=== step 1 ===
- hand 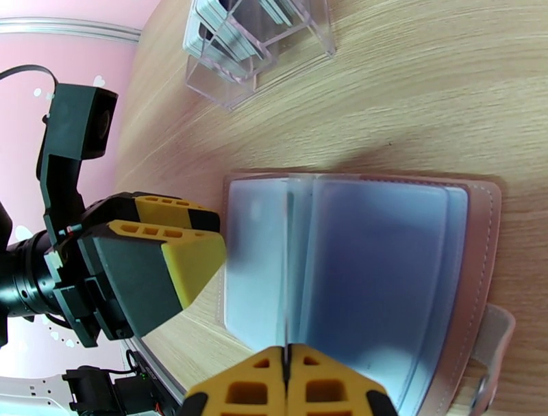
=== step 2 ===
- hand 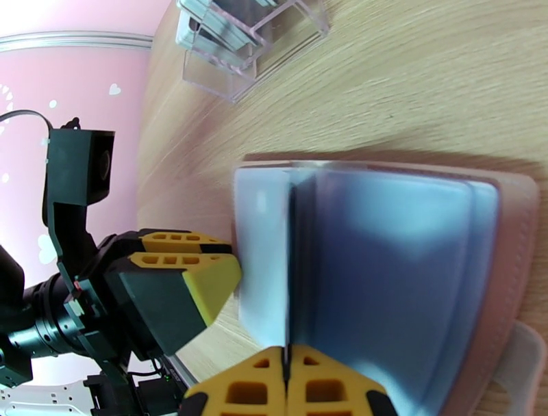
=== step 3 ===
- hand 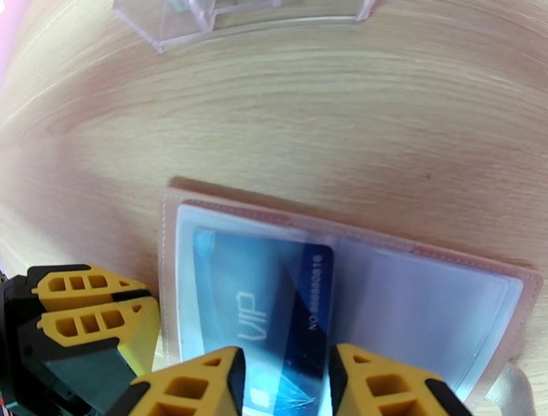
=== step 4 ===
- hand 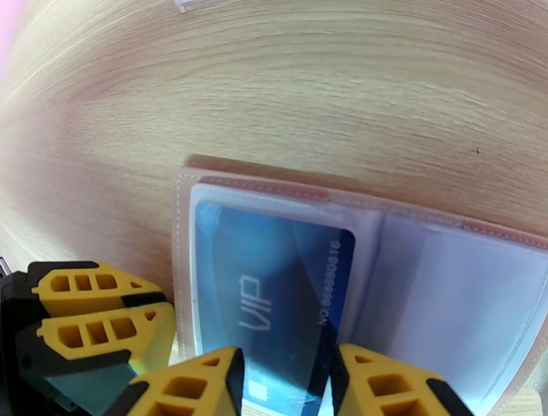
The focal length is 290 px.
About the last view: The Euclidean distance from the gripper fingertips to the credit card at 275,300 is 2 cm.
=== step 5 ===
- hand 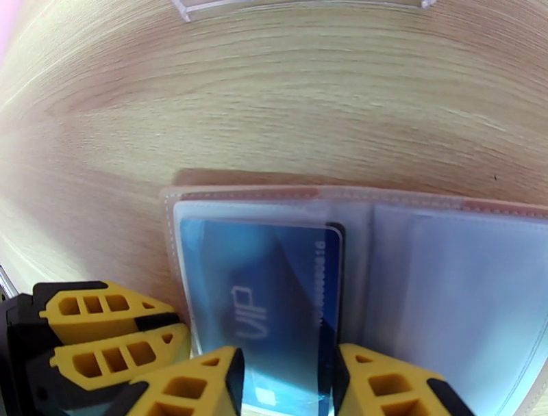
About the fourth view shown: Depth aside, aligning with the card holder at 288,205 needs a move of 0 cm to the left and 5 cm up.
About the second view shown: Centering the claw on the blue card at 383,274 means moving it 3 cm to the right and 2 cm up.
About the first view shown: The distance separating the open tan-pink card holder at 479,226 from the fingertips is 8 cm.
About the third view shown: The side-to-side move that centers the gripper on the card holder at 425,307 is 5 cm to the right.
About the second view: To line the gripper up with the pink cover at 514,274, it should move 6 cm to the right and 4 cm up.
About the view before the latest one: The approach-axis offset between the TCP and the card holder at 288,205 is 2 cm.
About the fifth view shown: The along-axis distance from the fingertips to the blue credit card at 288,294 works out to 1 cm.
